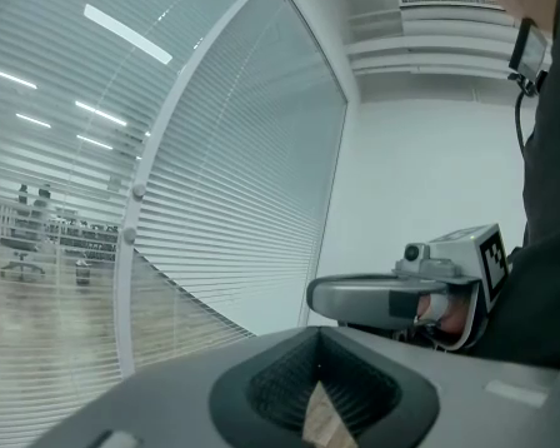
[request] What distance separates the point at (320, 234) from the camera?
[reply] About 110.3 centimetres.
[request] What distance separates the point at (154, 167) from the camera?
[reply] About 41.1 centimetres.
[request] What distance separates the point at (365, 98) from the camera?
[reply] About 129.8 centimetres.
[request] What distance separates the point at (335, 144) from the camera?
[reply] About 113.5 centimetres.
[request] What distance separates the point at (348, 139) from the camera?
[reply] About 119.9 centimetres.
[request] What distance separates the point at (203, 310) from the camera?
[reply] About 55.7 centimetres.
